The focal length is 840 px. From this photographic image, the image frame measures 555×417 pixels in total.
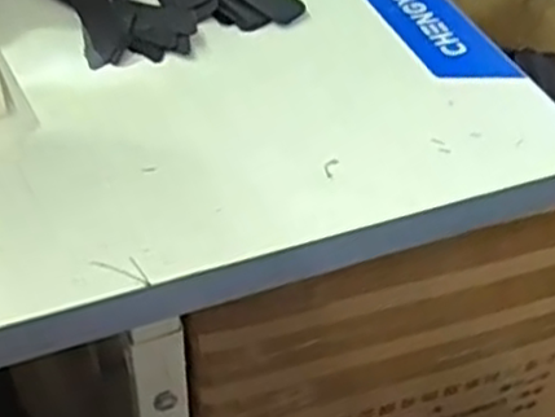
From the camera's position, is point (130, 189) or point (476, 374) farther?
point (476, 374)

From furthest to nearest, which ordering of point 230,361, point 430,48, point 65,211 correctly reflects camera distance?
point 230,361 → point 430,48 → point 65,211

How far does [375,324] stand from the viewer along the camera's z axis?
892mm

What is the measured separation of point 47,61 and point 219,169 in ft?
0.583

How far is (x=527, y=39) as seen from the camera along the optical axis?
1.167 meters

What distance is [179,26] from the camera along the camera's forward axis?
0.695 meters

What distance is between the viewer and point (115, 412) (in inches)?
49.03

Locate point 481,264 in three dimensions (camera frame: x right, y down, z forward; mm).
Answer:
(219, 60, 885)

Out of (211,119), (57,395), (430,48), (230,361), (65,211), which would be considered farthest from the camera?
(57,395)

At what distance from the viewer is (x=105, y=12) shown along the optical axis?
2.302 ft

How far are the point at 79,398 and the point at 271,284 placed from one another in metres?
0.753

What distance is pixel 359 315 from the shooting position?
868 millimetres

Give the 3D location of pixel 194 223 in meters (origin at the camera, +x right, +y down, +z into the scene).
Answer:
(-0.053, 0.010, 0.558)

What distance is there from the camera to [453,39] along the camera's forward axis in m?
0.735

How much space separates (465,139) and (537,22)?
0.599 metres

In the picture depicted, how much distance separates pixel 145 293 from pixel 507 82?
35.8cm

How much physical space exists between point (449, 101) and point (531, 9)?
0.568 m

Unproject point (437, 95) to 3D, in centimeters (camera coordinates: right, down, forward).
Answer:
(12.9, -9.1, 66.8)

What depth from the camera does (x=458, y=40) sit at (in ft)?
2.397

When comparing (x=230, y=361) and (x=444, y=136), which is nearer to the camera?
(x=444, y=136)

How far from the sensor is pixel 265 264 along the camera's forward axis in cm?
55.2

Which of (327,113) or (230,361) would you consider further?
(230,361)

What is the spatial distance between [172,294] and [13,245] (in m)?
0.106
